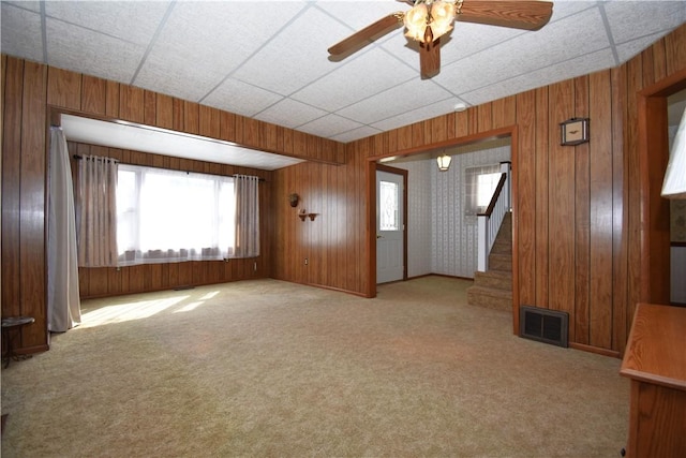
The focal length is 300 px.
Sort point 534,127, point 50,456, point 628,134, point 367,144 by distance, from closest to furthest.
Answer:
1. point 50,456
2. point 628,134
3. point 534,127
4. point 367,144

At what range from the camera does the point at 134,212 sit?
499cm

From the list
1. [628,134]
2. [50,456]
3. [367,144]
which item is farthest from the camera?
[367,144]

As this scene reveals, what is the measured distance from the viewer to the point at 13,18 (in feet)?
6.41

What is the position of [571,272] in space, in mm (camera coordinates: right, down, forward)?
(2118, 407, 2789)

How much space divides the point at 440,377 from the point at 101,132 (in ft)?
16.4

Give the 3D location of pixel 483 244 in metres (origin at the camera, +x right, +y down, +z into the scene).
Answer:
(2.18, 0.23, 4.66)

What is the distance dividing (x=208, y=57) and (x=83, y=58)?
1.02 metres

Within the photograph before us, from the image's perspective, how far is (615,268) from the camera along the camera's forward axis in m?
2.57

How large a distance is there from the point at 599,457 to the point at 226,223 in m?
5.96

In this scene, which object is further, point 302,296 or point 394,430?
point 302,296

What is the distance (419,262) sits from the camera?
6797mm

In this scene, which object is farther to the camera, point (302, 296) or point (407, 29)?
point (302, 296)

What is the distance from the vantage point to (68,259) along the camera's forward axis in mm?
3217

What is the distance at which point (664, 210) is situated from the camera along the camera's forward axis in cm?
229

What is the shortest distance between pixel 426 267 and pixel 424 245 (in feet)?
1.71

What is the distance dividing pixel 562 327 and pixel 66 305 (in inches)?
196

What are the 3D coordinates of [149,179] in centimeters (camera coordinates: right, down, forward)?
(-331, -84, 515)

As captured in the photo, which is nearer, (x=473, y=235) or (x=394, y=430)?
(x=394, y=430)

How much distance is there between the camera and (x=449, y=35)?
7.00 ft

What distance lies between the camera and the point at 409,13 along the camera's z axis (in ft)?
5.04

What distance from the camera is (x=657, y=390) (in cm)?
91

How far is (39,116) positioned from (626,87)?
4.93 m
